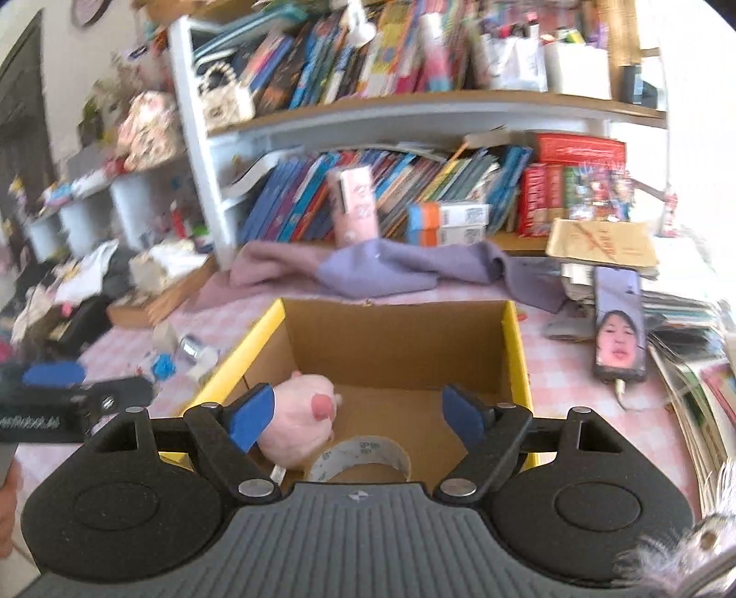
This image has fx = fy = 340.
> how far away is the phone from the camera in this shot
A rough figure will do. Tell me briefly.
Roughly 34cm from the viewpoint.
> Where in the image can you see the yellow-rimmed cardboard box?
column 513, row 350
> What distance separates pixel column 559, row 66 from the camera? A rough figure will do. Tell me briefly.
Roughly 39cm from the viewpoint.
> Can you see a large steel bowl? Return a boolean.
False
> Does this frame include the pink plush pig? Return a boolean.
True
